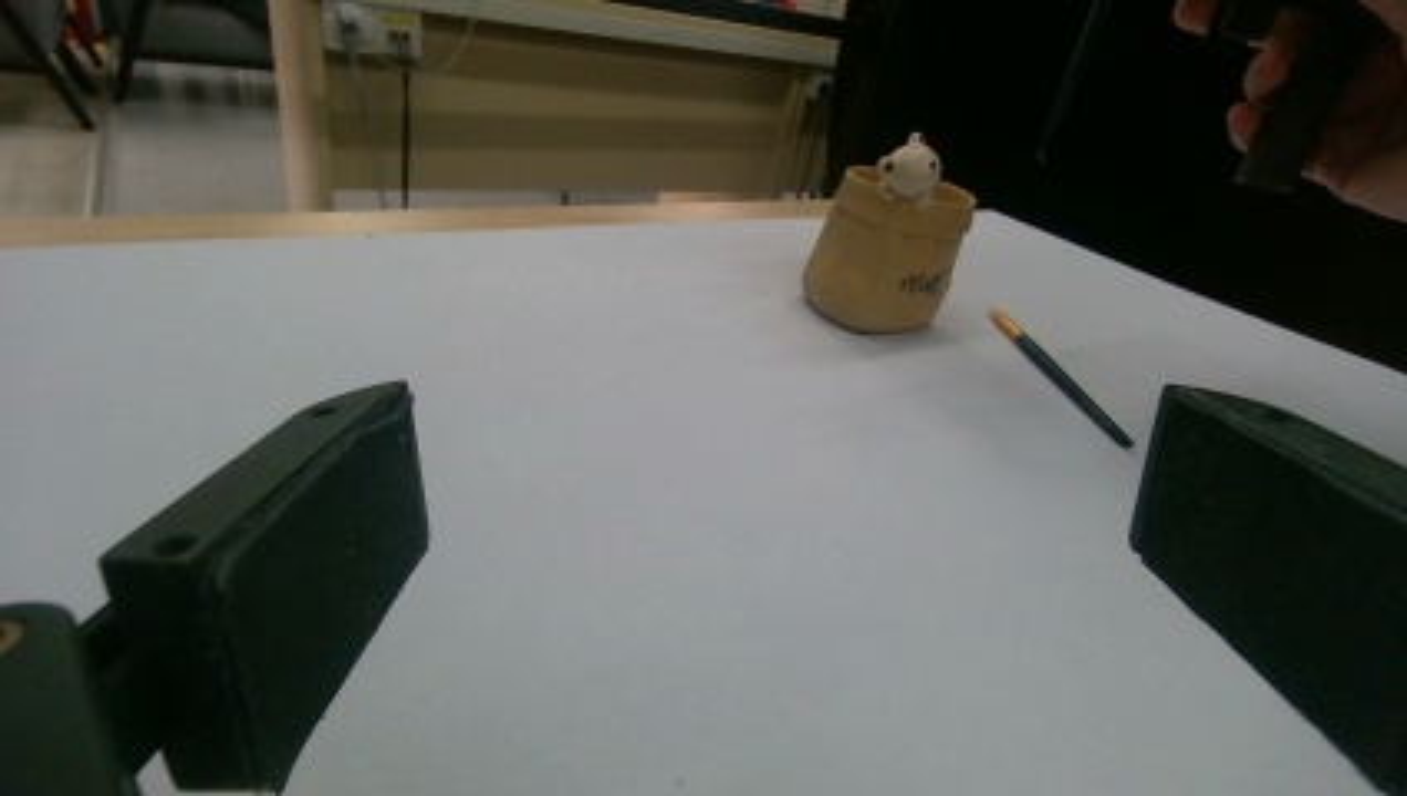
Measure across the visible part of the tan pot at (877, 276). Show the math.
True span ~ 7.1 cm
Edge pixels: (861, 328), (904, 199)
Span in the image = sqrt((904 - 861)**2 + (328 - 199)**2) = 136 px
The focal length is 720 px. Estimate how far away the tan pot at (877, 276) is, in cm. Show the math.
Distance = focal length * true span / span in the image = 720 * 7.1 / 136 = 37.6 cm
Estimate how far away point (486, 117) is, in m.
1.55
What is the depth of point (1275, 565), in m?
0.07
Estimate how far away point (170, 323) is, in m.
0.29
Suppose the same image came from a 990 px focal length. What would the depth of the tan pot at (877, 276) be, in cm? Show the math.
Distance = focal length * true span / span in the image = 990 * 7.1 / 136 = 51.7 cm
